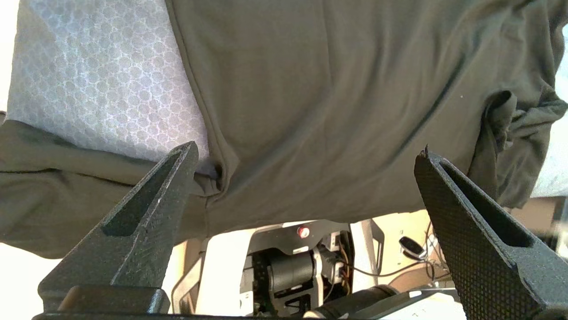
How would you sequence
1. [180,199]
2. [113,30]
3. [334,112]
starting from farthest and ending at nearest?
[334,112], [113,30], [180,199]

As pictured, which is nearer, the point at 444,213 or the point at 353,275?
the point at 444,213

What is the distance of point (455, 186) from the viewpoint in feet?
0.30

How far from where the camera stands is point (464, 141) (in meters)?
0.33

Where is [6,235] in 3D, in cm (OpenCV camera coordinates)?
(-19.2, 4.9, 19.8)

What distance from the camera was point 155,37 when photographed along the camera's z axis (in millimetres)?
178

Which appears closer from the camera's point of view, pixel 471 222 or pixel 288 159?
pixel 471 222

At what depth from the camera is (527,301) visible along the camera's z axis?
6.4cm

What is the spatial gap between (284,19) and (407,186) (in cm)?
22.6

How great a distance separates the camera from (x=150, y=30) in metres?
0.18

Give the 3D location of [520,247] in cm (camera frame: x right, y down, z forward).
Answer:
(6.0, 2.1, 7.3)

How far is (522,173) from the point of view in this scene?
419 millimetres

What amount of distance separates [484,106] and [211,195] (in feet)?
1.05

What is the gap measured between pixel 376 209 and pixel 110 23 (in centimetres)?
31.5

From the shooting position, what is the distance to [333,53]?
225 millimetres

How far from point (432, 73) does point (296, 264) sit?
59.1cm

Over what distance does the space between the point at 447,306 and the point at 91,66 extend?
539mm

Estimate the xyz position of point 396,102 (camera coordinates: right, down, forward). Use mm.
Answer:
(102, -57, 265)

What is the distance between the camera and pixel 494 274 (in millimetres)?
73

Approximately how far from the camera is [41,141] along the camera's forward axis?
0.580ft

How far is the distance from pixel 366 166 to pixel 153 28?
0.21 metres

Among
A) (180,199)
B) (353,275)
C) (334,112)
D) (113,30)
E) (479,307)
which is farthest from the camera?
(353,275)

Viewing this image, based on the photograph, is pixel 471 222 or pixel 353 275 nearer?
pixel 471 222
